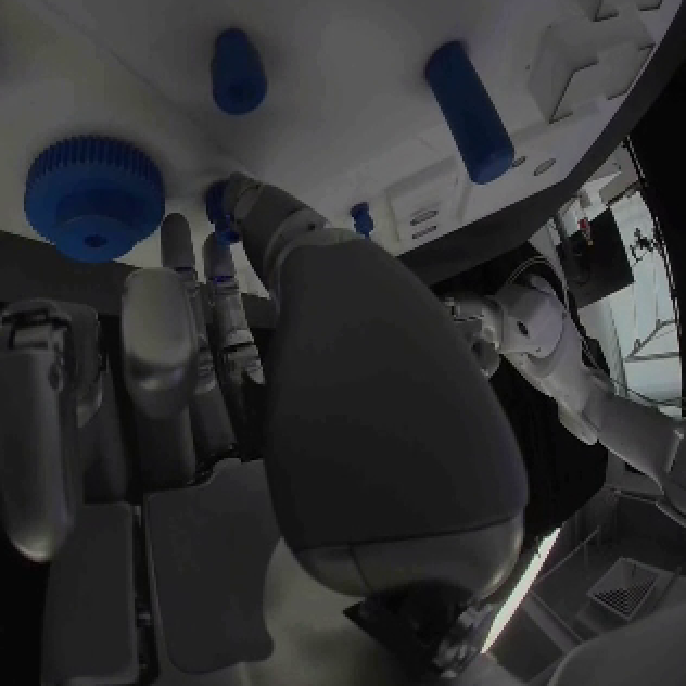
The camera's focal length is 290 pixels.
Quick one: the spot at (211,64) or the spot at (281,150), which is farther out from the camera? The spot at (281,150).
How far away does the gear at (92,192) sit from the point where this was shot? Approx. 7.5 cm.
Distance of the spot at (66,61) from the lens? Approx. 4.1 cm.
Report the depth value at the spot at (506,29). Approx. 7.4 cm.
